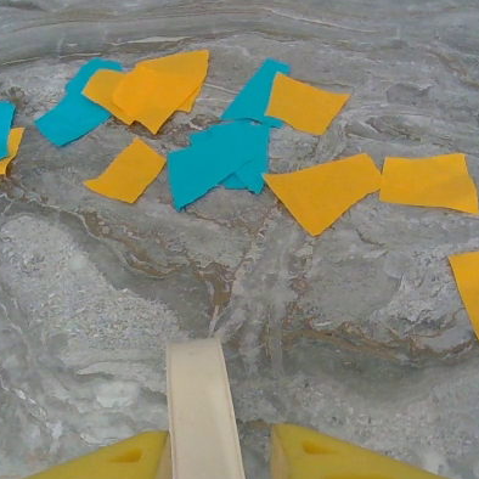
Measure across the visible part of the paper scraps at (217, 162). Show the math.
Real span ~ 7.2 cm
Opposite edges: (169, 172), (267, 152)
Span in pixels = sqrt((267 - 169)**2 + (172 - 152)**2) = 100 px
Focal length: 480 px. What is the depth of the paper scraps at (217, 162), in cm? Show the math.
Depth = focal length * real span / span in pixels = 480 * 7.2 / 100 = 34.6 cm
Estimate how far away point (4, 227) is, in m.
0.33
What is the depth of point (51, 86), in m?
0.39
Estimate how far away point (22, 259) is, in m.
0.31
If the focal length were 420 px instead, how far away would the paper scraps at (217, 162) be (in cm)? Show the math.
Depth = focal length * real span / span in pixels = 420 * 7.2 / 100 = 30.2 cm
